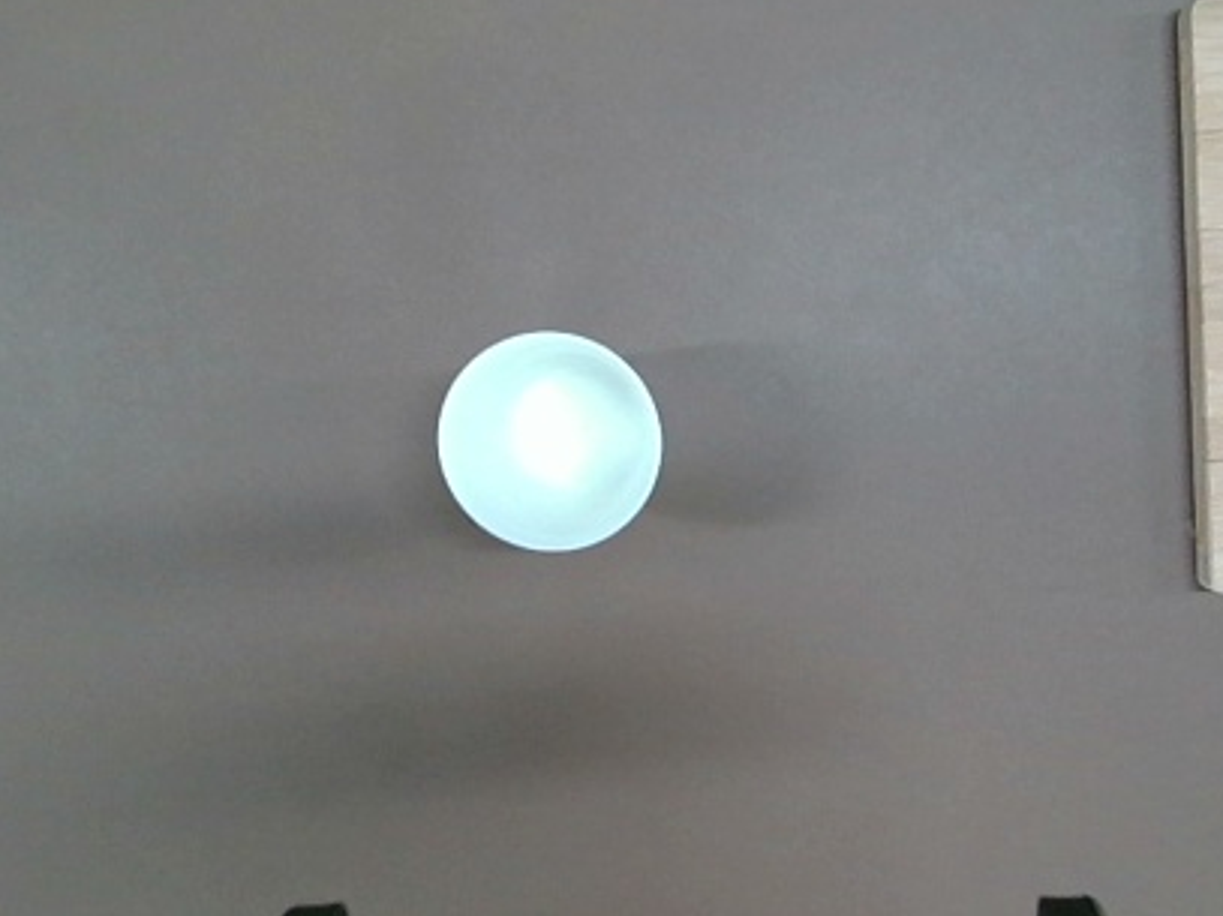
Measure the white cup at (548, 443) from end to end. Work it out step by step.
Physical size ~ 7.6 cm
Endpoints: (548, 331), (548, 551)
Size in the image = 551 - 331 = 220 px
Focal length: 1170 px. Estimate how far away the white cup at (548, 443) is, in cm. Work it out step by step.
Distance from the camera = focal length * physical size / size in the image = 1170 * 7.6 / 220 = 40.4 cm
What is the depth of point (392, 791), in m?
0.49
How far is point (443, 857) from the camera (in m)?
0.50
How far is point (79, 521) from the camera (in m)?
0.48
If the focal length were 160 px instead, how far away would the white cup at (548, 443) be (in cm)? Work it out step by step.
Distance from the camera = focal length * physical size / size in the image = 160 * 7.6 / 220 = 5.5 cm
